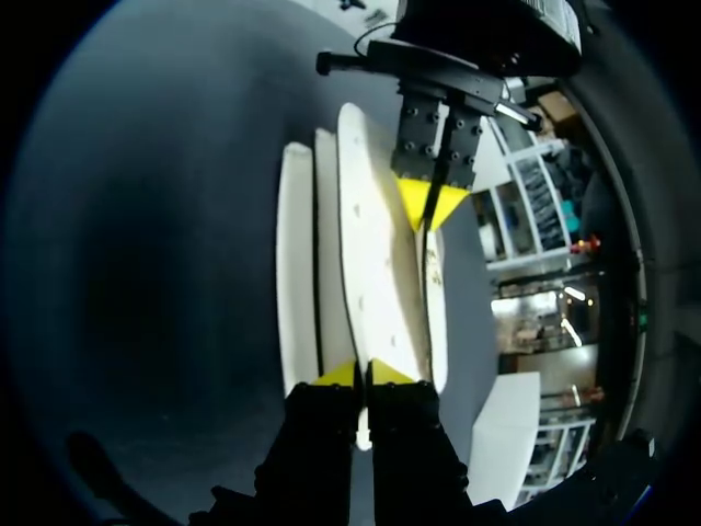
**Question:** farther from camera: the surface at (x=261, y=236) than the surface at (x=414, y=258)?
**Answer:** No

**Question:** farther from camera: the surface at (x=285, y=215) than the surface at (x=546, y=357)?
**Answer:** No

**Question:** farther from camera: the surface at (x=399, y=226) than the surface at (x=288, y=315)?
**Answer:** Yes

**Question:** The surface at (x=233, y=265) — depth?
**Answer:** About 4.5 inches

